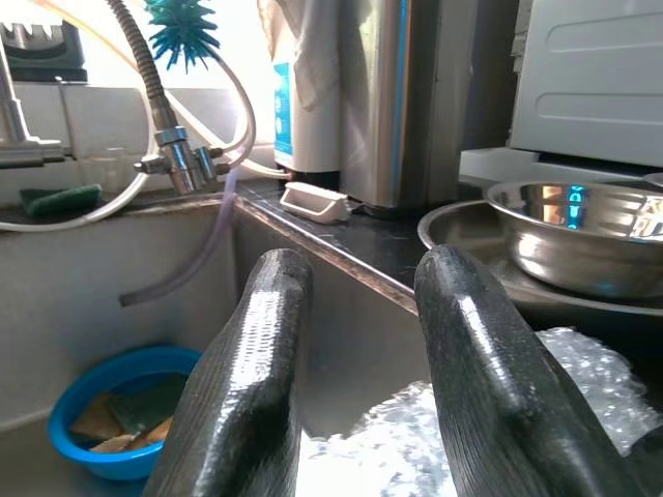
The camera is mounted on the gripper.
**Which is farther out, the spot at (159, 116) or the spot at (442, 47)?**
the spot at (442, 47)

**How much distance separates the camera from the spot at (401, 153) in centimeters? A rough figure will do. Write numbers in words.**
forty centimetres

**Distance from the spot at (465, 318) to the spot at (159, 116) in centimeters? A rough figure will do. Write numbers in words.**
thirty-two centimetres

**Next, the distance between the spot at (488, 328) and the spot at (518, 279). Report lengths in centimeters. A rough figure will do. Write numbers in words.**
twenty-two centimetres

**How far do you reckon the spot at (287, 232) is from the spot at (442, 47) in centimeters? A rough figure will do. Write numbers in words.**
twenty-two centimetres

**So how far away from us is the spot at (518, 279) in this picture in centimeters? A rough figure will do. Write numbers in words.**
twenty-six centimetres

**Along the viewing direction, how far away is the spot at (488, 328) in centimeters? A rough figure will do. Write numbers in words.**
seven centimetres

